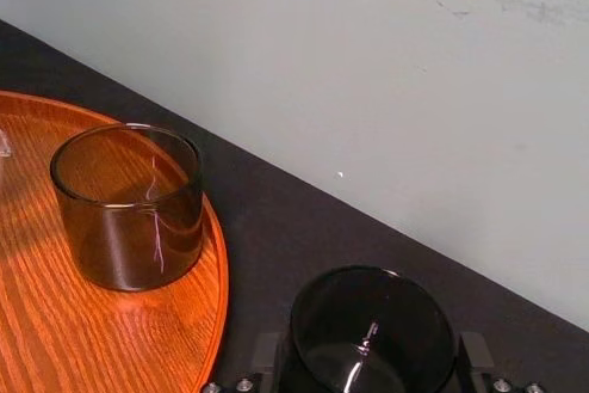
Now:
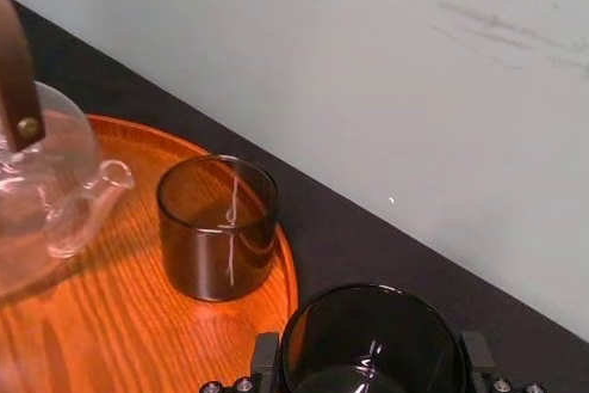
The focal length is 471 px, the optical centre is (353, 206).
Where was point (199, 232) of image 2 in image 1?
[104, 209]
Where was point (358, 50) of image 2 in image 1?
[292, 6]
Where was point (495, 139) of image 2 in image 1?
[445, 96]
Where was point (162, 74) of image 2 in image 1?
[84, 49]
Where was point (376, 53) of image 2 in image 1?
[311, 7]
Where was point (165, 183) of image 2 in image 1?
[61, 156]
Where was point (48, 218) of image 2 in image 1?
out of view
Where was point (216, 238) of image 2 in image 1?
[128, 217]
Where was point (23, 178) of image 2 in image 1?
out of view
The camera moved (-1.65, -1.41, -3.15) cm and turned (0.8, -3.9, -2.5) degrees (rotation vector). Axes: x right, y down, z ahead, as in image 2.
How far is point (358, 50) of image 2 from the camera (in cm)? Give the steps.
In image 1: (292, 6)
Lens distortion: small
Corrected for the turn = (292, 6) rotated by (-0.8, 3.9, 2.5) degrees = (333, 13)
Parallax in y = 13 - 50 = -37 px
Pixels from centre = 13 - 206 = -193 px
Depth = (focal length · move down - pixels from centre · move ahead) / parallax = (471 · (-1.41) - (-193) · (-3.15)) / (-37) = (-664.11 - 607.95) / (-37) = -1272.06 / (-37) = 34.4 cm
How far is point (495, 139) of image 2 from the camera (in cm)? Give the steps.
In image 1: (445, 96)
Lens distortion: small
Corrected for the turn = (445, 96) rotated by (-0.8, 3.9, 2.5) degrees = (483, 106)
Parallax in y = 106 - 139 = -33 px
Pixels from centre = 106 - 206 = -100 px
Depth = (focal length · move down - pixels from centre · move ahead) / parallax = (471 · (-1.41) - (-100) · (-3.15)) / (-33) = (-664.11 - 315) / (-33) = -979.11 / (-33) = 29.7 cm
